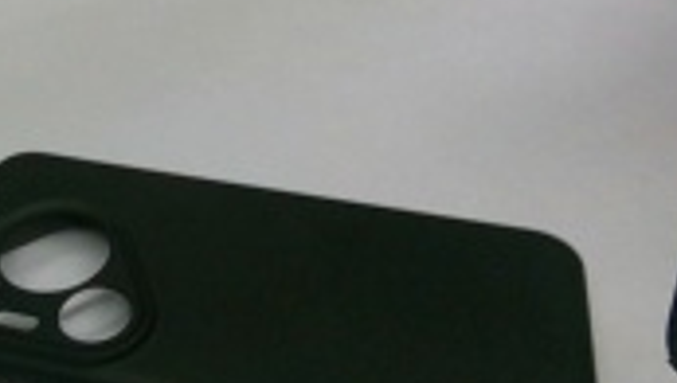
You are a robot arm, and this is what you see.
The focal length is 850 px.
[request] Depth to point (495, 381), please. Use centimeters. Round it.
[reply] 20
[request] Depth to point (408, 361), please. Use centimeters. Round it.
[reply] 20
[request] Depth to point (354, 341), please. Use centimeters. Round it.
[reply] 20
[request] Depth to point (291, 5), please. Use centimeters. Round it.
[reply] 34
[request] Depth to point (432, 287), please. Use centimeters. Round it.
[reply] 22
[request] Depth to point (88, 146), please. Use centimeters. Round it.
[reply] 26
